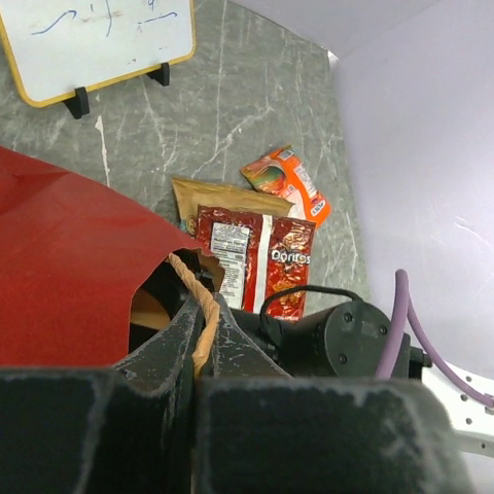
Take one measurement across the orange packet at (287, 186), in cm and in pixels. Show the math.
Real size ≈ 16.7 cm
Endpoints: (263, 156), (319, 226)
Size in pixels = √((319 − 263)² + (226 − 156)²) = 90 px
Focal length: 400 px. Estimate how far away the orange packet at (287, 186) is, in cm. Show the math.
Depth = focal length × real size / size in pixels = 400 × 16.7 / 90 = 74.2 cm
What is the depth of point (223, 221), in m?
0.56
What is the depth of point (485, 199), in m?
0.76
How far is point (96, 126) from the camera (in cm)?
51.9
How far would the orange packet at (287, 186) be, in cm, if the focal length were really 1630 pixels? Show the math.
Depth = focal length × real size / size in pixels = 1630 × 16.7 / 90 = 302.5 cm
